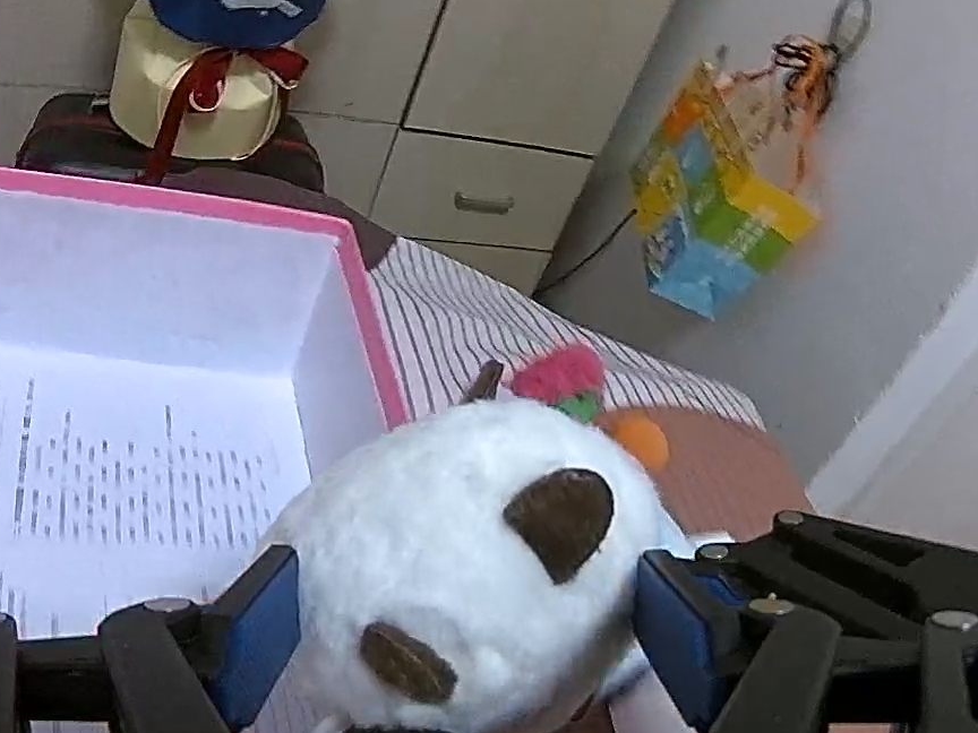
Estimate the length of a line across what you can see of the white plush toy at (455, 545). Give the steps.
Real size: about 5.9 cm
Opposite edges: (391, 433), (558, 725)
Apparent size = sqrt((558 - 391)^2 + (725 - 433)^2) = 336 px
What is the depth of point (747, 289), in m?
0.963
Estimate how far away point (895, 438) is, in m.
0.878
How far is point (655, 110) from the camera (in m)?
1.241
